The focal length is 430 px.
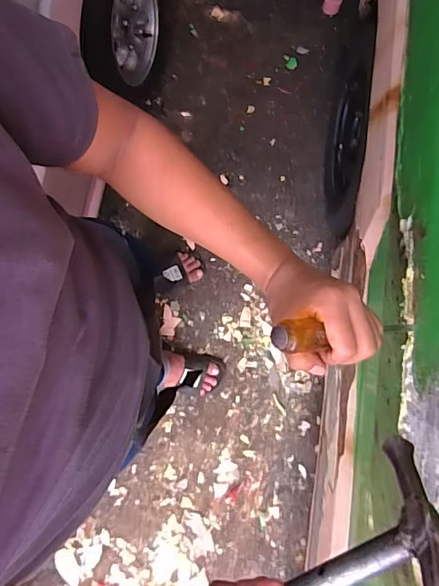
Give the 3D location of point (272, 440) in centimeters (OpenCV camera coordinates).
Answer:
(15.0, 35.7, 136.7)

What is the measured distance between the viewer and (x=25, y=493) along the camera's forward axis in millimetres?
305

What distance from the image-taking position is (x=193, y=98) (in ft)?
4.319

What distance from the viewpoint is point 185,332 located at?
4.514ft

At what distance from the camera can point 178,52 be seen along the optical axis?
1.283 m

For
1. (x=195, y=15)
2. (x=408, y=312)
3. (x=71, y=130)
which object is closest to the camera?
(x=71, y=130)

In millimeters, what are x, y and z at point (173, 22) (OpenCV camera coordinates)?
(-166, -950, 1276)

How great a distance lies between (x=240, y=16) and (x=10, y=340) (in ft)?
4.621

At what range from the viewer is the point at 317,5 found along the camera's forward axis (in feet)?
4.060

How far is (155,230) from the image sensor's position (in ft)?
4.445

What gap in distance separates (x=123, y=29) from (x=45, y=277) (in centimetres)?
103.6

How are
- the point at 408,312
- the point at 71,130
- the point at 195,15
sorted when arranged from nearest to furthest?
1. the point at 71,130
2. the point at 408,312
3. the point at 195,15

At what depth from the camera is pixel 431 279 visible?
46.7 centimetres

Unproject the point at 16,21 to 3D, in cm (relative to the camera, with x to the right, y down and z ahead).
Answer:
(-13.8, -18.2, 24.7)

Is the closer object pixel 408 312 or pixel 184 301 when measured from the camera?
pixel 408 312

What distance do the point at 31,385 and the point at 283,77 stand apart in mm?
1308

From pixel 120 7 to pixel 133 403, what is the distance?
102.0 cm

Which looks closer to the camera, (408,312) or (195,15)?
(408,312)

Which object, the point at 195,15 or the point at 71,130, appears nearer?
the point at 71,130

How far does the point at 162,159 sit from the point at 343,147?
93.0cm

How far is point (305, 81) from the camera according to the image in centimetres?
126.3

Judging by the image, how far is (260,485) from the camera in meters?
1.375

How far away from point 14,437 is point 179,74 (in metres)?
1.330
